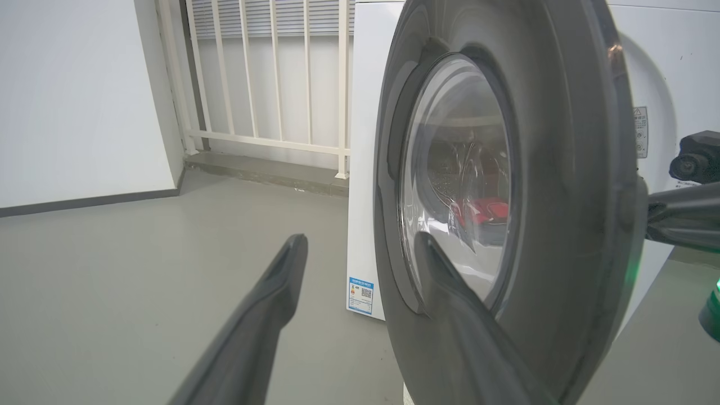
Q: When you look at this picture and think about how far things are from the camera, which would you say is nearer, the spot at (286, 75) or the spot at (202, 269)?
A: The spot at (202, 269).
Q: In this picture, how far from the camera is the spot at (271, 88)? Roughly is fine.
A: Around 1564mm.
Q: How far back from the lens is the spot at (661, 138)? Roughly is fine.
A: Around 404mm.
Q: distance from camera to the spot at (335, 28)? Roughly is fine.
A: Around 1309mm.
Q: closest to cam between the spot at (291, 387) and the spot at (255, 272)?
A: The spot at (291, 387).
